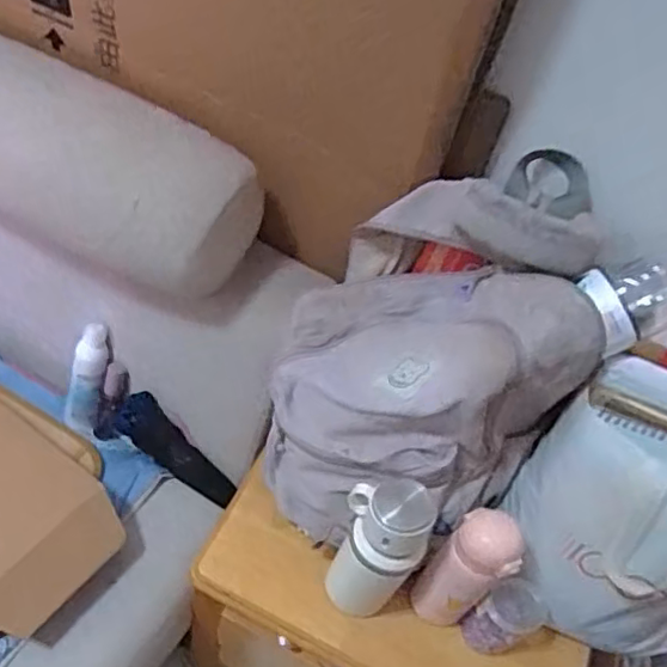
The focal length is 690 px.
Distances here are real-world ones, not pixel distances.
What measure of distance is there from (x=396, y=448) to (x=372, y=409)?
0.06 metres

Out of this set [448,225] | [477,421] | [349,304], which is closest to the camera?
[477,421]

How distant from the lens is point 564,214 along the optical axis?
0.80 meters

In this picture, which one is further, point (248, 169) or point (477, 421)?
point (248, 169)

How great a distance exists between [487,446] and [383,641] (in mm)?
274

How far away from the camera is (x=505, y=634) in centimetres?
81.3

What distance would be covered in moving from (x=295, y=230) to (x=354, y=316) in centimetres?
20.6

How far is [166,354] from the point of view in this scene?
1.08 m

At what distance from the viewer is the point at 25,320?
1116 millimetres

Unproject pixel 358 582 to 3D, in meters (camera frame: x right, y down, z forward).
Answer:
(0.026, 0.320, 0.852)

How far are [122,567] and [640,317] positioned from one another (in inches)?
27.95

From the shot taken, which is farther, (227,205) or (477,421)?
(227,205)

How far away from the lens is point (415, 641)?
0.84 m

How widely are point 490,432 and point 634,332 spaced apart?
0.533ft

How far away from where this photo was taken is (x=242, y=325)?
1.06 metres

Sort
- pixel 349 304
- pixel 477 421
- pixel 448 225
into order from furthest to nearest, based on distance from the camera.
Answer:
pixel 349 304
pixel 448 225
pixel 477 421

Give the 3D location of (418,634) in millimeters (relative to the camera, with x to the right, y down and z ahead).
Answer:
(101, 381, 845)

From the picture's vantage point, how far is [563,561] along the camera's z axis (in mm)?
821

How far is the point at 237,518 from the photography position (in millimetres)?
911

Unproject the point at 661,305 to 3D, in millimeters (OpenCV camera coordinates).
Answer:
(313, -13, 790)

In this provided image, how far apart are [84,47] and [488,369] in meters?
0.68

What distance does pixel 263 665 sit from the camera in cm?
103.9
